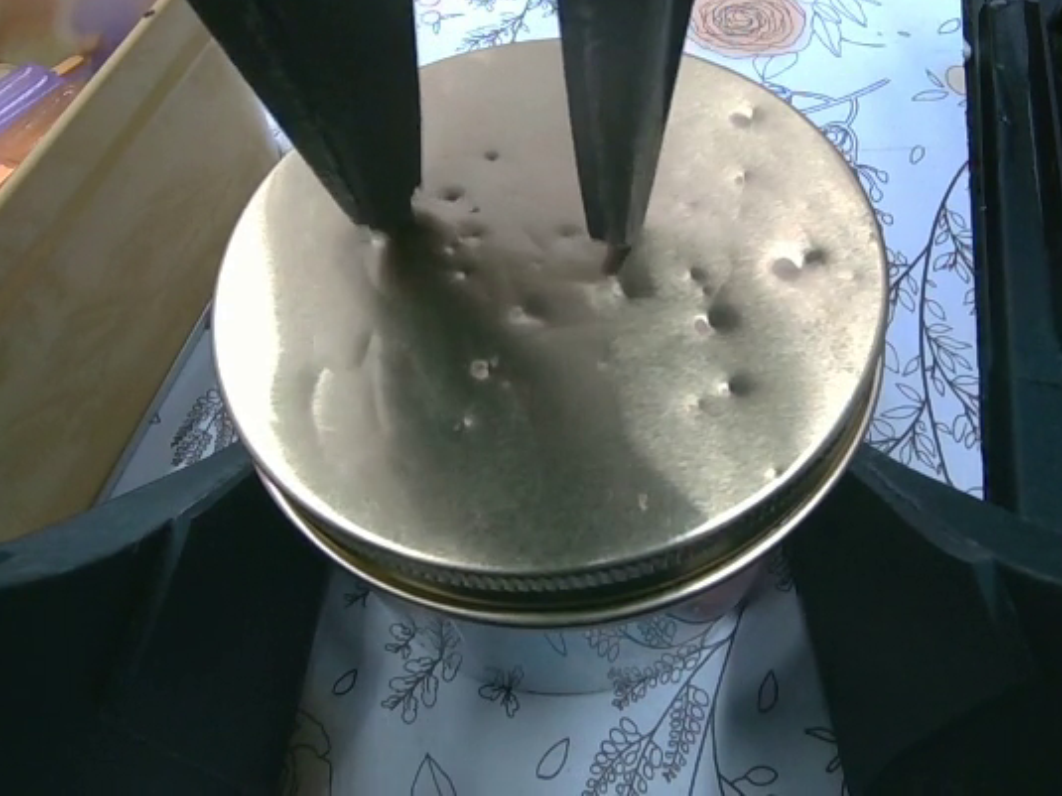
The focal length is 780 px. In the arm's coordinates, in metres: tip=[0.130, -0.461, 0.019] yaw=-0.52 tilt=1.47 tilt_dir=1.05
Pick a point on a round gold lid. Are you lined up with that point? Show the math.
Round gold lid: at (544, 362)
Where the gripper would land if it went straight down: (560, 420)
Offset right in the picture ≈ -0.002 m
Offset up in the picture ≈ -0.024 m, after correcting for the viewing angle (in raw pixels, the point is above the landing spot)
Picture right, in the arm's axes = (cos(yaw), sin(yaw)) = (cos(-0.52), sin(-0.52)) = (0.868, -0.497)
Picture up, in the arm's axes = (-sin(yaw), cos(yaw)) = (0.497, 0.868)
Move = offset right × picture right + offset up × picture up = -0.002 × (0.868, -0.497) + (-0.024) × (0.497, 0.868) = (-0.014, -0.020) m
New position = tip + move = (0.130, -0.461) + (-0.014, -0.020) = (0.116, -0.481) m
Distance to move = √((-0.014)² + (-0.020)²) = 0.024 m
Lined up (within 0.02 m)? 0.024 ≥ 0.02, so no
